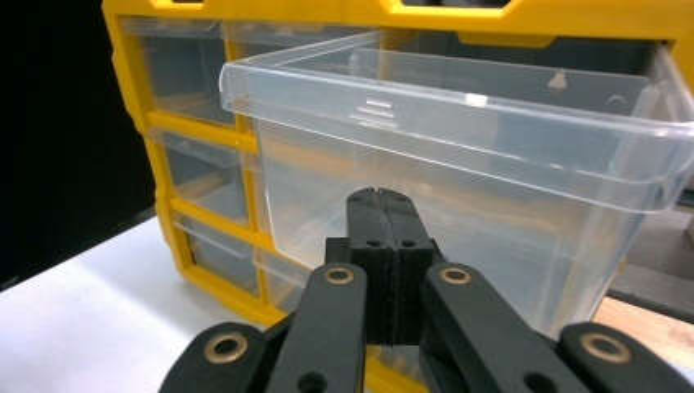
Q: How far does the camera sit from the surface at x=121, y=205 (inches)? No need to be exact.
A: around 54in
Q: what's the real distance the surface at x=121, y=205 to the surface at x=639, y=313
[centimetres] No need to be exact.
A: around 156cm
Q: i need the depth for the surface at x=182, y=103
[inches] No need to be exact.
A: around 12in
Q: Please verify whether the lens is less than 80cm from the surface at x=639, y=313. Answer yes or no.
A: yes
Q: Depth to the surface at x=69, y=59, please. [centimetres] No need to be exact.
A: around 110cm
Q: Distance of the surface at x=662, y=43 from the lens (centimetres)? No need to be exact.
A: around 13cm
